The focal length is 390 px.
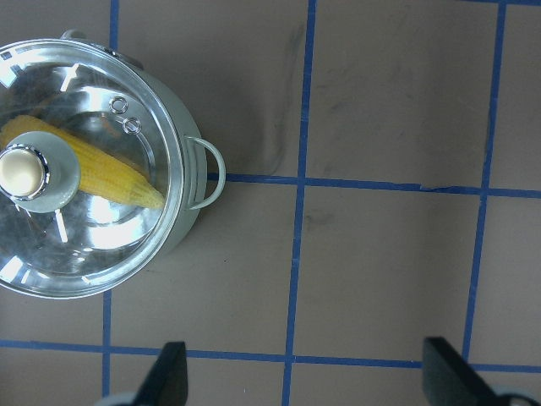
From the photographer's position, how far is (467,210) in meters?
0.507

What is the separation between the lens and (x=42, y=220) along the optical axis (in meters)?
0.403

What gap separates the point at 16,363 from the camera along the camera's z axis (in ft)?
1.717

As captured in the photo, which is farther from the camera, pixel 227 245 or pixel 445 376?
pixel 227 245

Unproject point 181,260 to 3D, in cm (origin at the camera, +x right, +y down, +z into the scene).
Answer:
(-12.3, 7.8, 51.1)

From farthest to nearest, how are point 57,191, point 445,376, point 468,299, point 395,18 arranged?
point 468,299 > point 395,18 > point 57,191 > point 445,376

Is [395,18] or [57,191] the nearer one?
[57,191]

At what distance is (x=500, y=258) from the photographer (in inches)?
20.24

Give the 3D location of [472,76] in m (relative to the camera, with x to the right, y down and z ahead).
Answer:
(0.247, -0.156, 0.490)

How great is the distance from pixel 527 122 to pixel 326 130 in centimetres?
25.8

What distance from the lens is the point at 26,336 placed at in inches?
20.44

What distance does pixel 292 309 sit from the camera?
519 mm

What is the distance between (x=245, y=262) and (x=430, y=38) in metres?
0.367

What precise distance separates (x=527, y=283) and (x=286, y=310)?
32.2 cm

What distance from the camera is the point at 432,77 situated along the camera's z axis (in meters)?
0.490

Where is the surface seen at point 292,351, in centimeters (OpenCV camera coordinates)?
(2.2, 20.3, 52.5)

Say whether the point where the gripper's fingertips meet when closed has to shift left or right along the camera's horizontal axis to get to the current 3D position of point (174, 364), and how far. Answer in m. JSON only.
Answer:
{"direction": "left", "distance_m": 0.044}

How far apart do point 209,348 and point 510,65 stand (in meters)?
0.534

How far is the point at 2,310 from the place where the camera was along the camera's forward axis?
0.516 metres

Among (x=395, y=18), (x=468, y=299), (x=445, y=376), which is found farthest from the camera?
(x=468, y=299)

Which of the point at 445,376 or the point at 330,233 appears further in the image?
the point at 330,233

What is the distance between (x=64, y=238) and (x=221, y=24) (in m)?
0.308

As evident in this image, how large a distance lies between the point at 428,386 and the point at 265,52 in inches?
17.02

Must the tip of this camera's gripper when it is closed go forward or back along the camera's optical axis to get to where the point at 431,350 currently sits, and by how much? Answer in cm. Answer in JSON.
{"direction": "back", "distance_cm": 2.3}

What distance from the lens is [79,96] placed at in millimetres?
398

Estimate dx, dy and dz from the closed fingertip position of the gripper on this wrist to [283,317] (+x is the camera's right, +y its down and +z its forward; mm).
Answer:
(0, 96, 360)

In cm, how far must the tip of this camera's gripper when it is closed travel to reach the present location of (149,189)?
30.4
